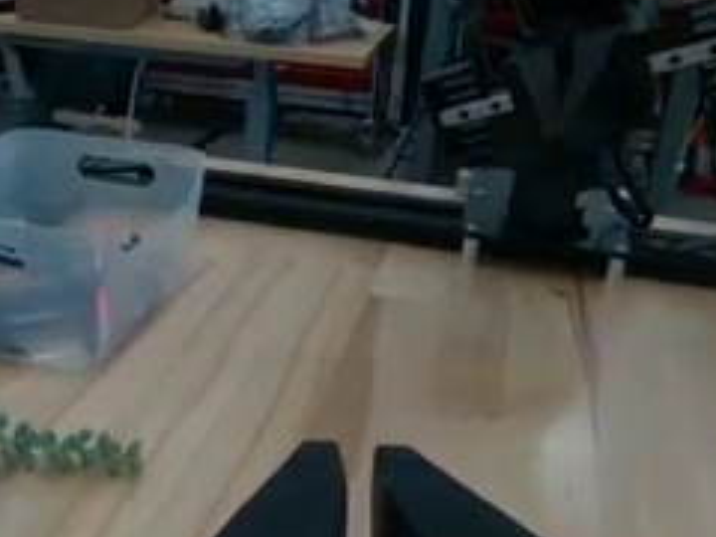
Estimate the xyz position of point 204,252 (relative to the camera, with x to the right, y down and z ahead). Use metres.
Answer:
(-0.113, -0.011, 0.700)

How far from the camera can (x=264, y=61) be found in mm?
2321

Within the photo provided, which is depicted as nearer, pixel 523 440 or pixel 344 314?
pixel 523 440

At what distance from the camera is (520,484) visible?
45.1 cm

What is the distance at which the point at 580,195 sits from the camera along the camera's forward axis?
0.749m

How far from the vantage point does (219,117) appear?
4.589 m

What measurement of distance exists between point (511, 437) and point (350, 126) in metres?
3.869

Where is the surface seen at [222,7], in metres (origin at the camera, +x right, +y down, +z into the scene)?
(-0.341, -0.642, 2.415)

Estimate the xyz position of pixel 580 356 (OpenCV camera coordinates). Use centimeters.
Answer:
(13.3, 5.4, 59.6)

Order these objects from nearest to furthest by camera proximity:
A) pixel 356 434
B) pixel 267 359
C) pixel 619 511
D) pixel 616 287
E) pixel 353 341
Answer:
pixel 619 511, pixel 356 434, pixel 267 359, pixel 353 341, pixel 616 287

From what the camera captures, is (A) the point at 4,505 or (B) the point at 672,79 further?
(B) the point at 672,79

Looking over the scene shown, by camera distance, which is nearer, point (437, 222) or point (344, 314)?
point (344, 314)

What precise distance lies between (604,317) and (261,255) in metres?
0.243

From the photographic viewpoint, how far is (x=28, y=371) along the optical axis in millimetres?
498

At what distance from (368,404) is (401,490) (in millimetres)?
421

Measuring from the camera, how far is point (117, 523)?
38.5 centimetres

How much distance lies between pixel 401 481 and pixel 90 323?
0.436 metres

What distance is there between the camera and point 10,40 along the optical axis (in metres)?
2.295

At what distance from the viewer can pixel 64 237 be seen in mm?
482

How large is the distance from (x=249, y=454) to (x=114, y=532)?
86 millimetres

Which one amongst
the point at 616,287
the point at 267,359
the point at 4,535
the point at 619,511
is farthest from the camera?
the point at 616,287

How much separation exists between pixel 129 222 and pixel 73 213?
4.1 centimetres

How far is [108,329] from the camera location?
0.519 meters
